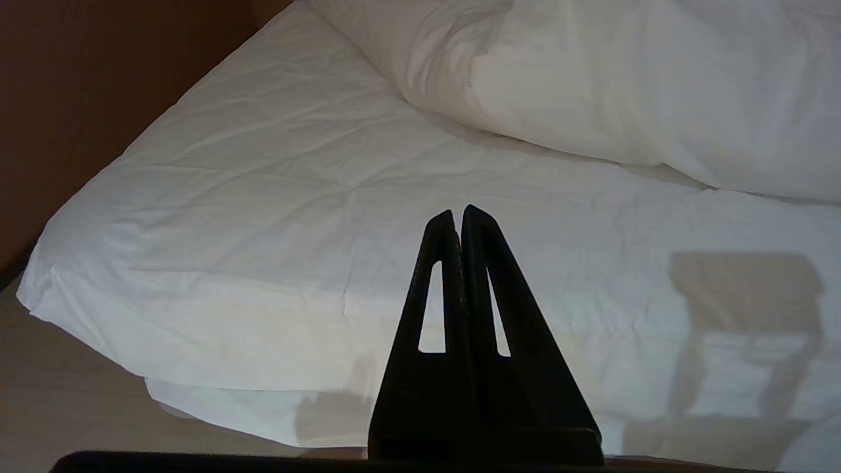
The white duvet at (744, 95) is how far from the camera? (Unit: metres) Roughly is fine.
0.45 meters.
